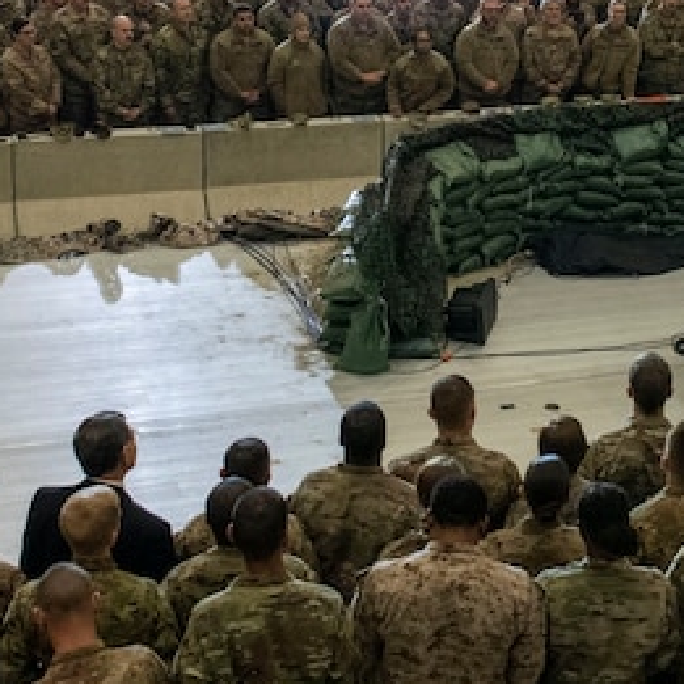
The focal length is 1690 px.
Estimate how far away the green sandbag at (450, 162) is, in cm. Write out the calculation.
Edges: (433, 169), (474, 152)
Physical size ~ 27.4 cm
Size in pixels = sqrt((474 - 433)**2 + (169 - 152)**2) = 44 px
Distance from the camera = focal length * physical size / size in pixels = 1690 * 27.4 / 44 = 1052.4 cm
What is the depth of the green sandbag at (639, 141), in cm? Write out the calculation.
Edges: (612, 141), (667, 130)
Physical size ~ 36.4 cm
Size in pixels = sqrt((667 - 612)**2 + (141 - 130)**2) = 56 px
Distance from the camera = focal length * physical size / size in pixels = 1690 * 36.4 / 56 = 1098.5 cm
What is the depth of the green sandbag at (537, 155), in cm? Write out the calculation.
Edges: (517, 150), (565, 150)
Physical size ~ 30.7 cm
Size in pixels = 565 - 517 = 48 px
Distance from the camera = focal length * physical size / size in pixels = 1690 * 30.7 / 48 = 1080.9 cm
